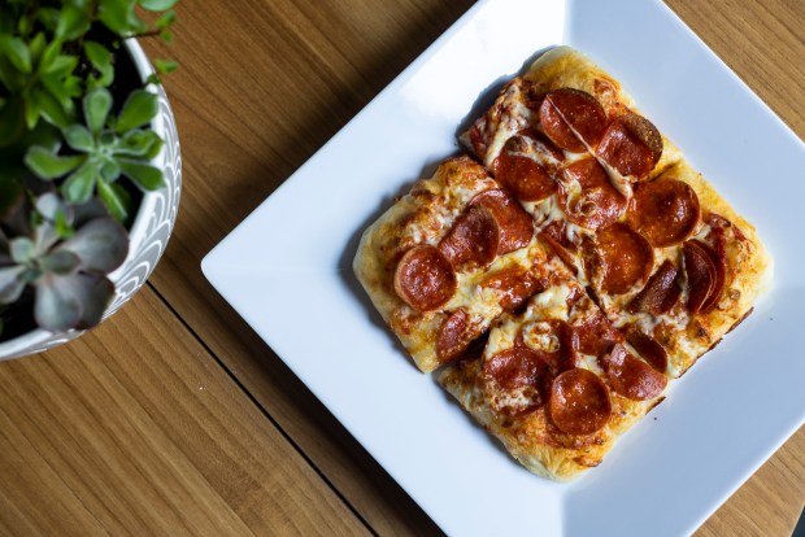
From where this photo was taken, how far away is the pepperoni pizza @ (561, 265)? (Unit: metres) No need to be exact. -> 0.64 m
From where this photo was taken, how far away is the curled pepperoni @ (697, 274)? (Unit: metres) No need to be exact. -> 0.63 m
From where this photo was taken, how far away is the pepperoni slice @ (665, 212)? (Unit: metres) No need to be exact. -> 0.63 m
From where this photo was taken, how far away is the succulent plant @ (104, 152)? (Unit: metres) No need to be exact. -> 0.46 m
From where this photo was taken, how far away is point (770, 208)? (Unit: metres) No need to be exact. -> 0.65 m
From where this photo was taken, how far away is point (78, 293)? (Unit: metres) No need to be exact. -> 0.46 m
